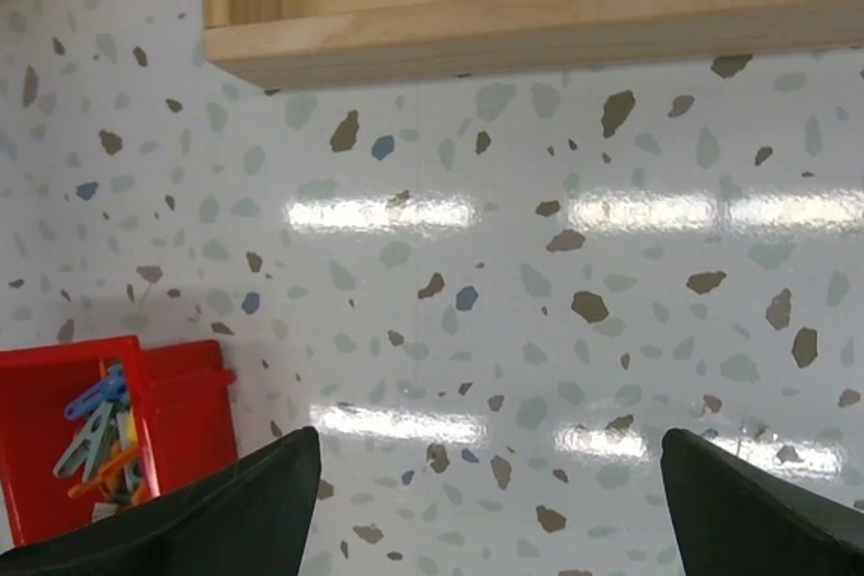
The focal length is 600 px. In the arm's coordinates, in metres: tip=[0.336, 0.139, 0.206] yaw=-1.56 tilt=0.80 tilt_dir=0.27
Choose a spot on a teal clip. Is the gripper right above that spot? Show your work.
Teal clip: pixel (88, 449)
Spot straight below the gripper: (583, 368)
Error right in the image ≈ -0.314 m
Error up in the image ≈ -0.057 m
Image right, in the arm's axes = (cos(yaw), sin(yaw)) = (cos(-1.56), sin(-1.56)) = (0.011, -1.000)
Image up, in the arm's axes = (-sin(yaw), cos(yaw)) = (1.000, 0.011)
Move = error right * image right + error up * image up = -0.314 * (0.011, -1.000) + (-0.057) * (1.000, 0.011) = (-0.060, 0.313) m
Target = tip + move = (0.336, 0.139) + (-0.060, 0.313) = (0.276, 0.452) m
Length of the move = sqrt((-0.060)^2 + 0.313^2) = 0.319 m
Lined up (within 0.02 m)? 0.319 >= 0.02, so no
